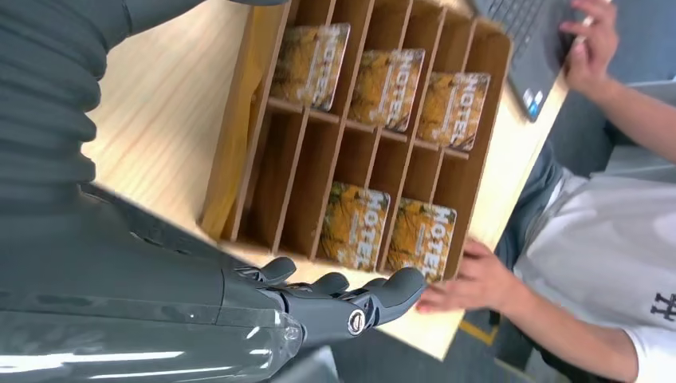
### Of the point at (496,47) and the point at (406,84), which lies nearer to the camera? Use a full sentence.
Measured from the camera, the closer of the point at (496,47) and the point at (406,84) is the point at (406,84).

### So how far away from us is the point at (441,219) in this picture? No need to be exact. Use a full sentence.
Relative to the camera, the point at (441,219) sits at a depth of 24 centimetres.

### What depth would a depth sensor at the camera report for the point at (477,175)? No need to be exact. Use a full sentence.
The distance between the lens and the point at (477,175) is 25 centimetres.

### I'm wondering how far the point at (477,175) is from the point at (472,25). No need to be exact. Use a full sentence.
From the point at (472,25) to the point at (477,175) it is 11 centimetres.

